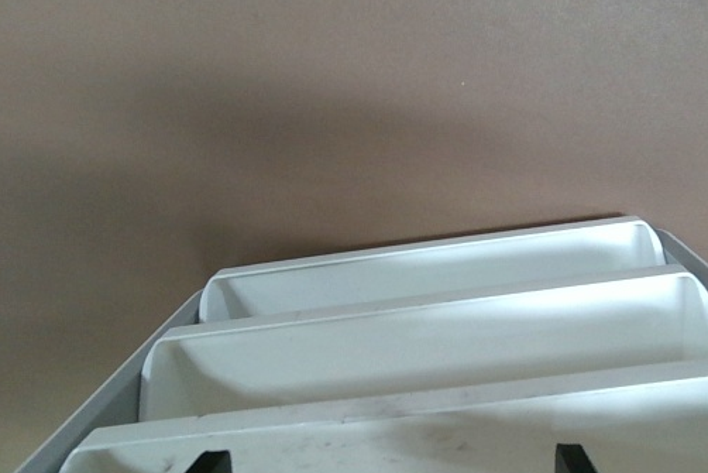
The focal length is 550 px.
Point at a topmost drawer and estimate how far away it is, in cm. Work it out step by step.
Position in the image: (450, 266)
Edge pixels: (202, 298), (657, 238)
Apparent size = sqrt((657 - 202)^2 + (298 - 238)^2) = 459 px
Physical size: about 25.3 cm
Distance = focal length * physical size / apparent size = 550 * 25.3 / 459 = 30.3 cm
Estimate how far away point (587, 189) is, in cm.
31.2
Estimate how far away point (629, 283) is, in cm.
24.0
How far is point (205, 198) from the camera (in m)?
0.317
